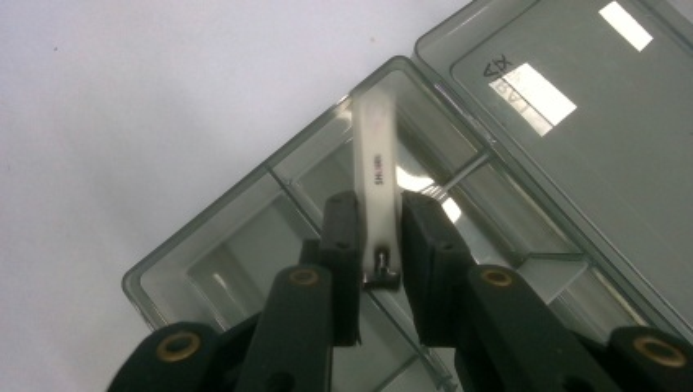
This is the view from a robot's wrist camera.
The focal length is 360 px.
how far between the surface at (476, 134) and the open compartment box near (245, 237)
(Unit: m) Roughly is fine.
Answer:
approx. 0.11 m
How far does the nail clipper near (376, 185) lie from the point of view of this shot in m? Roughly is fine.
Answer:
approx. 0.08 m
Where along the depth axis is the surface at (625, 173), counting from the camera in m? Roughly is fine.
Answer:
approx. 0.16 m
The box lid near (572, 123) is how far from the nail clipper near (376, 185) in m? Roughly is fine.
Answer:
approx. 0.13 m
